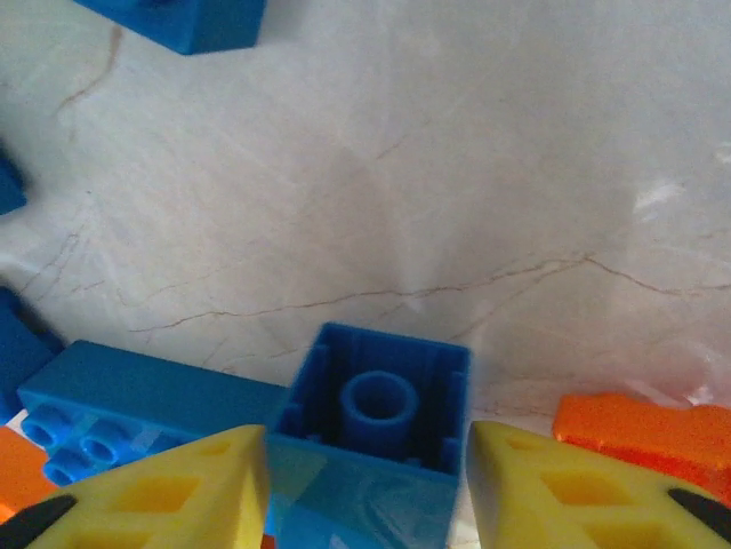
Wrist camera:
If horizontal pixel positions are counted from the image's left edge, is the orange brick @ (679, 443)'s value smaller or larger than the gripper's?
larger
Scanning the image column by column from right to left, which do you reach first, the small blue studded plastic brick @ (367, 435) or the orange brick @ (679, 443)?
the orange brick
